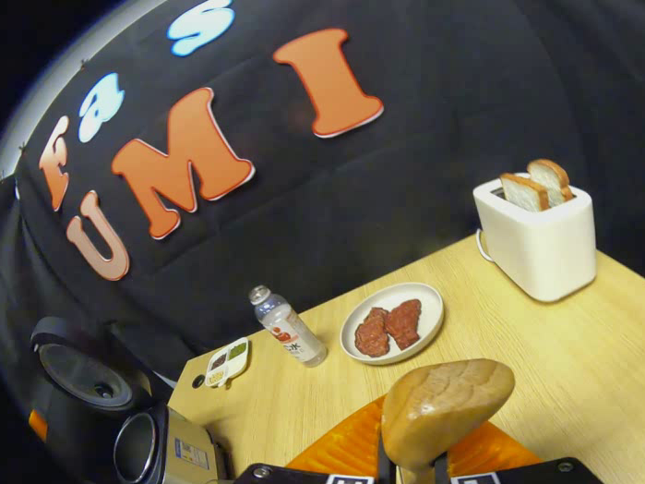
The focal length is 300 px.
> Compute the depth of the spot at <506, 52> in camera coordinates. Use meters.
approximately 0.473 m
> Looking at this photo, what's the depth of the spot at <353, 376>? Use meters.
approximately 0.446 m
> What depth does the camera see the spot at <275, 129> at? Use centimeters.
approximately 62.2 cm
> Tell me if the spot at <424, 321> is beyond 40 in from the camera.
no
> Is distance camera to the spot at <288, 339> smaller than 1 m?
yes
